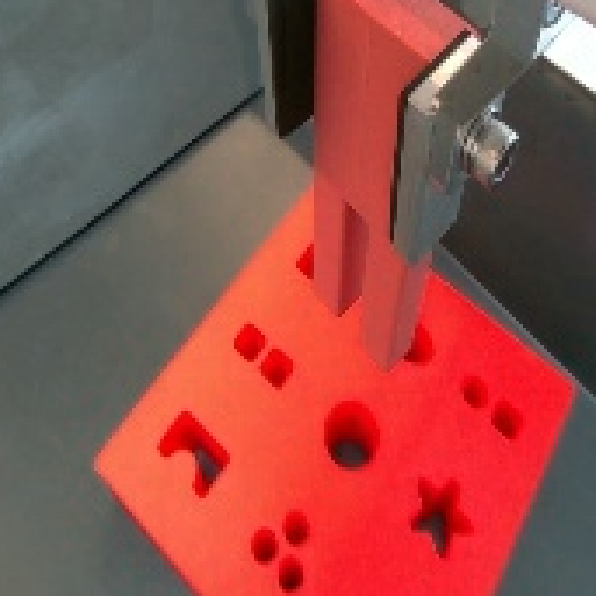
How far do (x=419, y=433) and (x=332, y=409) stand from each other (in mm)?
59

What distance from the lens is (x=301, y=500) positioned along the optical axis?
13.43 inches

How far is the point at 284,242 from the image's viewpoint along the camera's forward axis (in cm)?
42.3

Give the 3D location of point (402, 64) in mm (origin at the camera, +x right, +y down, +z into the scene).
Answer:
(24, -40, 121)

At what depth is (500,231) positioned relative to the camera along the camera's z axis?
1.413 ft

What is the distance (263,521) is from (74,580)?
0.138 metres

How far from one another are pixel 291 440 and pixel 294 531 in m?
0.042

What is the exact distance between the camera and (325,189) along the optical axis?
0.170 meters

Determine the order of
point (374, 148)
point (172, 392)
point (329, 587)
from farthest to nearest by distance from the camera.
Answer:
point (172, 392)
point (329, 587)
point (374, 148)

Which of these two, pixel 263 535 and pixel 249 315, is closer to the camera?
pixel 263 535

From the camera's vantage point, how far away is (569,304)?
1.329 ft

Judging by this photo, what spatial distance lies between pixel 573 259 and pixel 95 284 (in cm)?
38.4

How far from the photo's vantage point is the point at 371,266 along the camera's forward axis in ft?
0.550

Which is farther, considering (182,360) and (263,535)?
(182,360)

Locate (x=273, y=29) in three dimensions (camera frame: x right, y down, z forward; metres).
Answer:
(-0.006, -0.050, 0.134)

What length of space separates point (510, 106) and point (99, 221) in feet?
1.173

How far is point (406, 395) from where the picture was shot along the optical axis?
36.7cm

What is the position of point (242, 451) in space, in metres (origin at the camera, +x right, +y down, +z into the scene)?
(-0.035, 0.074, 0.356)

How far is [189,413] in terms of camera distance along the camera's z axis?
14.52 inches

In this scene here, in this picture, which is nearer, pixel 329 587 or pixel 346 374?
pixel 329 587

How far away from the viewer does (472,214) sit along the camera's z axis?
44.5cm

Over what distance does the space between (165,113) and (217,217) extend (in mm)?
95

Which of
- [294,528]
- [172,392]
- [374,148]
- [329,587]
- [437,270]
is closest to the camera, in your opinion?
[374,148]
